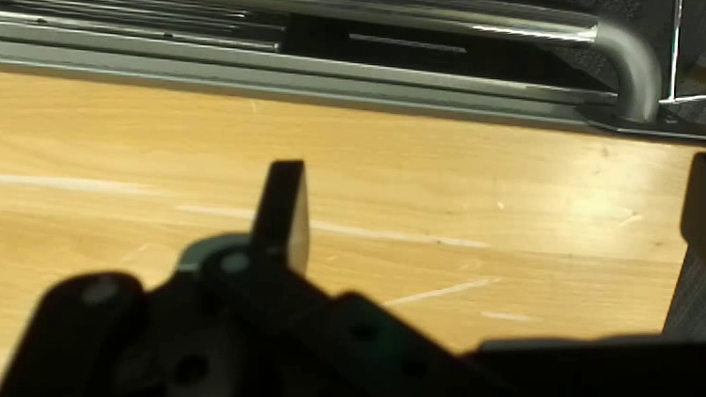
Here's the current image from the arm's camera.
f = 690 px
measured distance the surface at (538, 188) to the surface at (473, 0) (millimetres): 110
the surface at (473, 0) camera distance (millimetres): 370
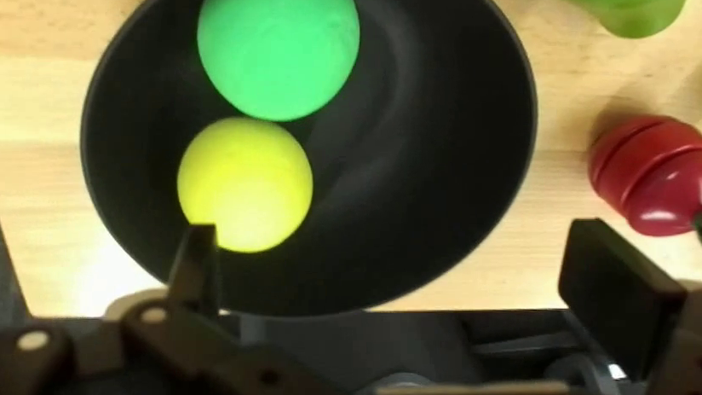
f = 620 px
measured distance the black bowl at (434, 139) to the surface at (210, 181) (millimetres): 103
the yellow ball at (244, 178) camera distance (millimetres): 240
